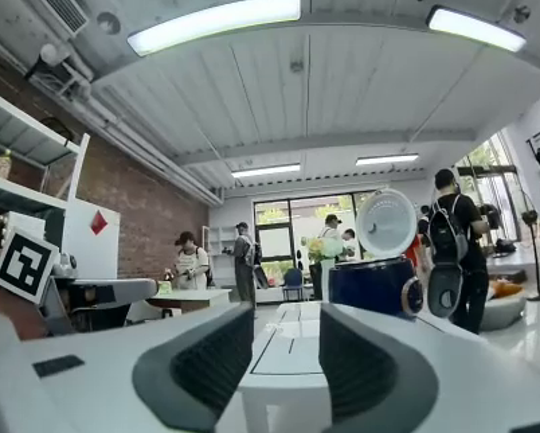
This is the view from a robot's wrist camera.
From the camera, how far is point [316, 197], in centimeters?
460.4 cm

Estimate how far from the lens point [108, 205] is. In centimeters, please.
210.7 cm

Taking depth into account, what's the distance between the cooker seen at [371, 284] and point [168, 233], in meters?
3.477 m

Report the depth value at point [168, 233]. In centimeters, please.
332.5 cm

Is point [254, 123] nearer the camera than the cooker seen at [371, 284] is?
No

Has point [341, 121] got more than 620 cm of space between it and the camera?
No

